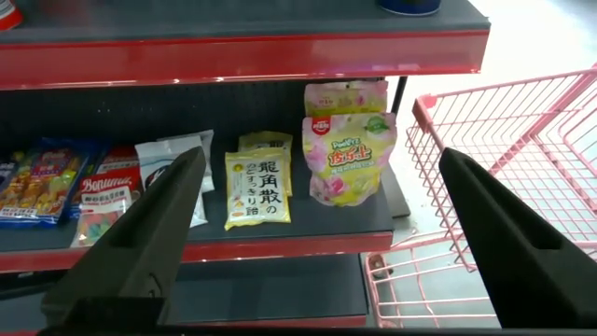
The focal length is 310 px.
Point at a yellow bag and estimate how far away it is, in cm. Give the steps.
Position in the image: (257, 199)
Edge pixels: (227, 190), (284, 186)
Apparent span = √((284 - 227)² + (190 - 186)²) = 57 px
True span ≈ 12.1 cm
Depth = focal length · true span / apparent span = 310 · 12.1 / 57 = 65.8 cm
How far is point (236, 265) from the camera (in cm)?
96.7
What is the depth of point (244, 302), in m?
0.903
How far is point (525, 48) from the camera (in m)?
2.047
